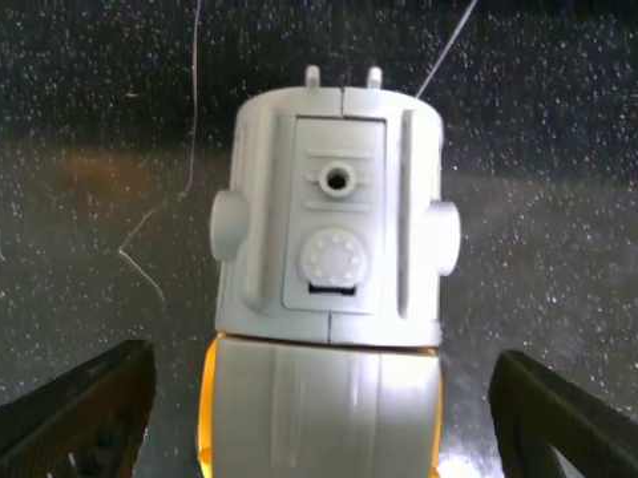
The real-world distance between the spot at pixel (570, 47) and the spot at pixel (622, 255) is approximately 81 mm.
The z-distance from the camera to the spot at pixel (589, 283) is 148 mm.
In camera coordinates, the spot at pixel (622, 81) has a depth of 165 mm.
Looking at the spot at pixel (590, 456) and the spot at pixel (485, 231), the camera sits closer to the spot at pixel (590, 456).
